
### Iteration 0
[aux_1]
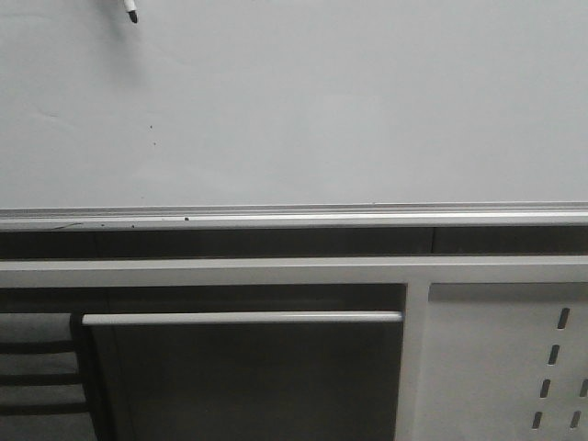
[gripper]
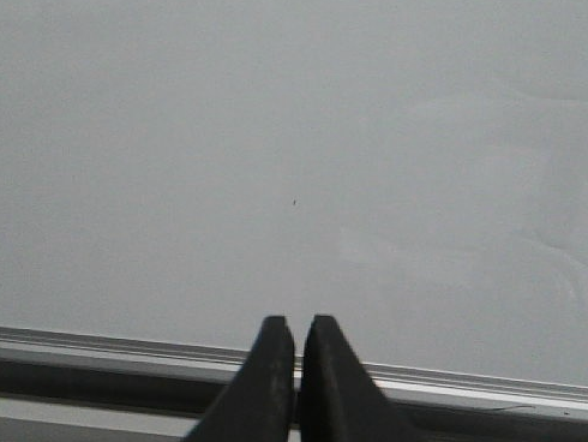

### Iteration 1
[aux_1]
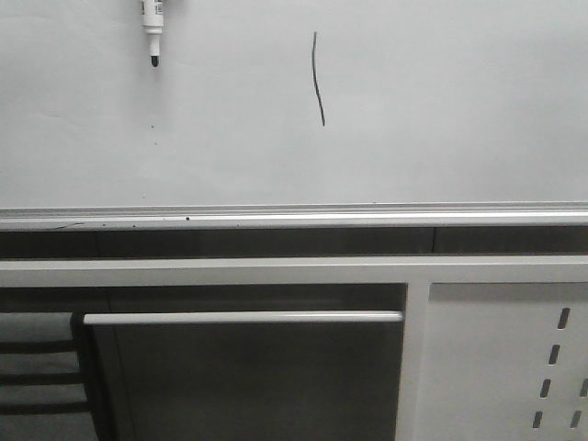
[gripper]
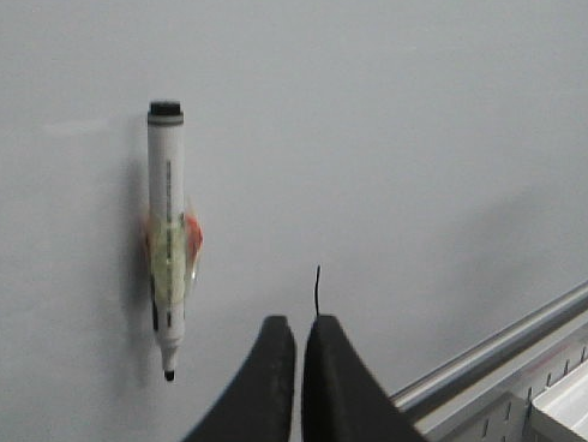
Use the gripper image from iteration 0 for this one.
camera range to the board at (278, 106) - 26.5 centimetres
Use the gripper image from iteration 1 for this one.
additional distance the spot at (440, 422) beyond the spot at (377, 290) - 11.0 centimetres
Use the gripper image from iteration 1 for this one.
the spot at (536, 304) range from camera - 56.4 centimetres
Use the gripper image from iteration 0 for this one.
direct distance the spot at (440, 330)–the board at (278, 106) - 13.6 centimetres
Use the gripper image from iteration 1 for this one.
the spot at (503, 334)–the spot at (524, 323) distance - 3.5 centimetres
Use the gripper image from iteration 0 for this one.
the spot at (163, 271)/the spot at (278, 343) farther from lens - the spot at (163, 271)
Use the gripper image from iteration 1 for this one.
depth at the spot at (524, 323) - 55.6 centimetres
